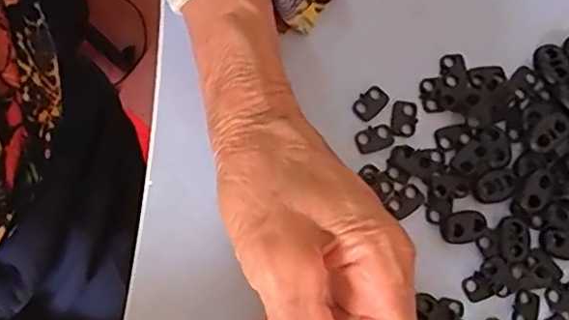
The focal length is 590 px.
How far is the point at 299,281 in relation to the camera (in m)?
0.201

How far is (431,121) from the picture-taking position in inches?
12.08

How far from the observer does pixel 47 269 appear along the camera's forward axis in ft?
1.245

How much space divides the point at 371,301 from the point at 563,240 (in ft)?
0.423

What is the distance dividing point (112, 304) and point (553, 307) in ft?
0.931

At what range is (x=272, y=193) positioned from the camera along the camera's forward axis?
0.212 meters

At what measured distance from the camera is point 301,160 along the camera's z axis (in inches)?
8.65

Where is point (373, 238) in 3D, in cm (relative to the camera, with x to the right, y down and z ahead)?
(3.0, 2.8, 21.2)

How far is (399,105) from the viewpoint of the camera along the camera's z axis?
0.308 metres

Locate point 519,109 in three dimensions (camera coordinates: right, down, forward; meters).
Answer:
(0.113, -0.024, 0.309)

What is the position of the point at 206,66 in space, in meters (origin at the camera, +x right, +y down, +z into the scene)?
(-0.034, -0.040, 0.254)

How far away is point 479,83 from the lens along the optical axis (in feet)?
1.025

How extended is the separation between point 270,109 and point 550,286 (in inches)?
6.37

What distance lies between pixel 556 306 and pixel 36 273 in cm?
30.6

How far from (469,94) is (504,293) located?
0.319ft

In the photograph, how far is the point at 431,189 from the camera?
29.6cm

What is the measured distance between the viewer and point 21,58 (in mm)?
356

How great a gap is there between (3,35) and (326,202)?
0.257 metres
